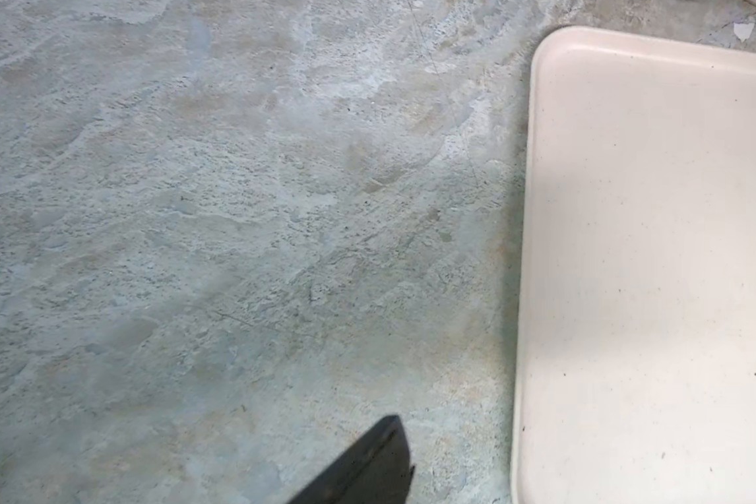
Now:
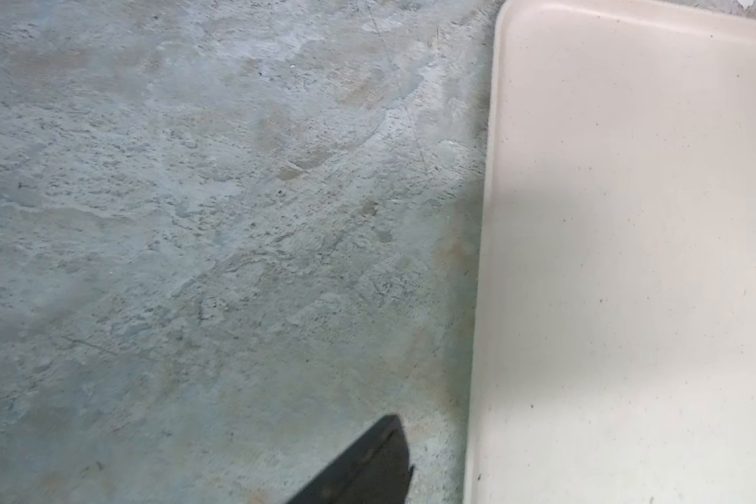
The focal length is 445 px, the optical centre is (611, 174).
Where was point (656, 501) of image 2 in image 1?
[667, 456]
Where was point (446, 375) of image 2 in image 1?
[496, 348]
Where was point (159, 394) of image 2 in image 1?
[283, 357]
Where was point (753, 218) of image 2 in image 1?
[749, 223]
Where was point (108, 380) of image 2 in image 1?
[247, 345]
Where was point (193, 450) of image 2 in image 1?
[308, 400]
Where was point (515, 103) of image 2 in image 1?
[547, 128]
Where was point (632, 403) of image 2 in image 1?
[647, 375]
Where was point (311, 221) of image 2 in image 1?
[389, 225]
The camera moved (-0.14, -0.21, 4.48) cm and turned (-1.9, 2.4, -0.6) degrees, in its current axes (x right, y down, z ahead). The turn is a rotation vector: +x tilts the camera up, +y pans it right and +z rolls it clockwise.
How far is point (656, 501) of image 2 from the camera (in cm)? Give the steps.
Same point in image 1: (667, 456)
Lens distortion: small, but non-square pixels can throw off triangulation
Depth ≈ 19.1 cm
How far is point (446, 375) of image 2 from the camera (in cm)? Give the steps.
Same point in image 1: (496, 348)
Lens distortion: small, but non-square pixels can throw off triangulation
Depth ≈ 18.2 cm
